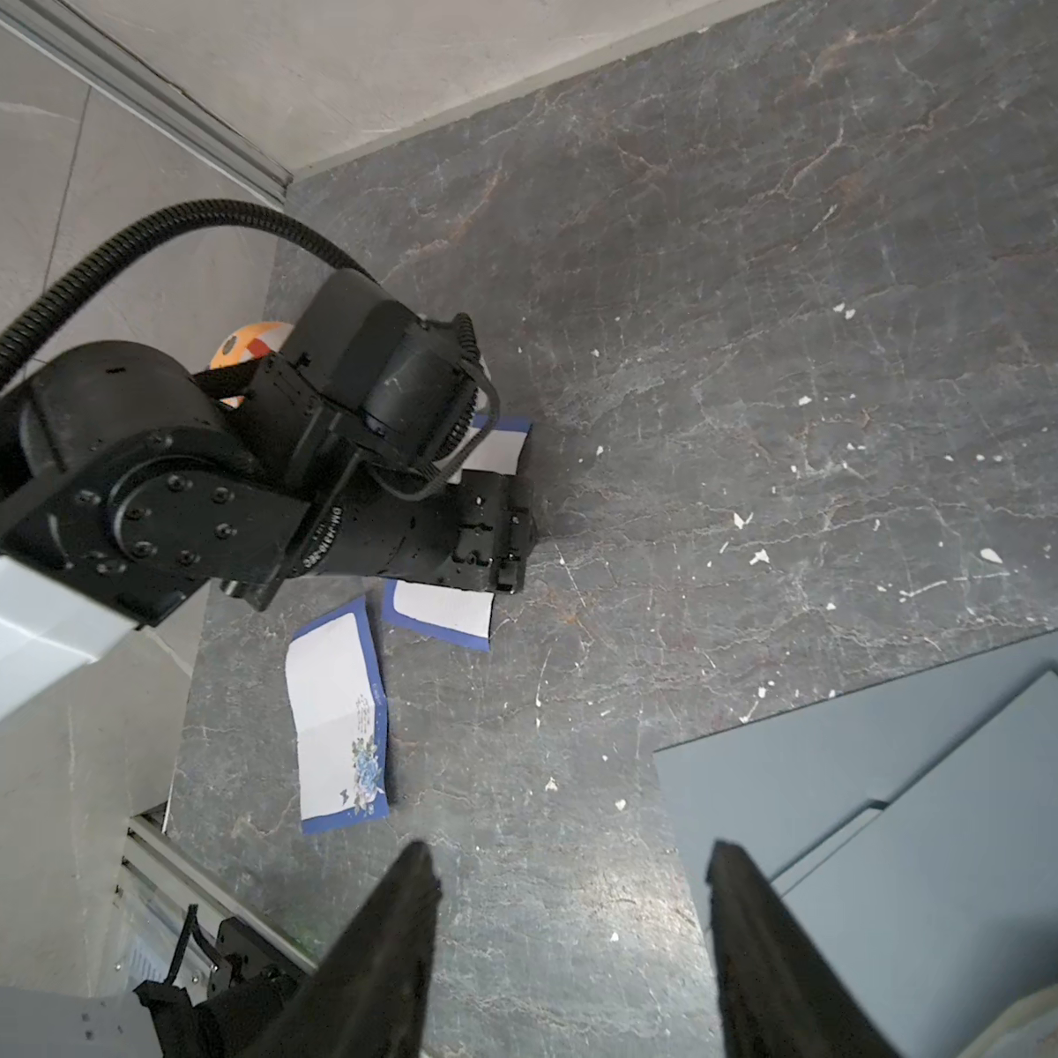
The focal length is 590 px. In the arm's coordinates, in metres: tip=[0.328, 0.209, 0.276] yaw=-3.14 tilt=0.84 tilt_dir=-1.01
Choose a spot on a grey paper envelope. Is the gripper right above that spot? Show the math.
Grey paper envelope: at (766, 784)
Where the gripper would land: (834, 736)
Offset right in the image ≈ -0.037 m
Offset up in the image ≈ -0.026 m
Image right, in the arm's axes = (cos(yaw), sin(yaw)) = (cos(-3.14), sin(-3.14)) = (-1.000, -0.002)
Image up, in the arm's axes = (-sin(yaw), cos(yaw)) = (0.002, -1.000)
Move = offset right · image right + offset up · image up = -0.037 · (-1.000, -0.002) + (-0.026) · (0.002, -1.000) = (0.037, 0.026) m
New position = tip + move = (0.328, 0.209) + (0.037, 0.026) = (0.365, 0.235) m
Distance to move = √(0.037² + 0.026²) = 0.045 m
Lined up (within 0.02 m)? 0.045 ≥ 0.02, so no
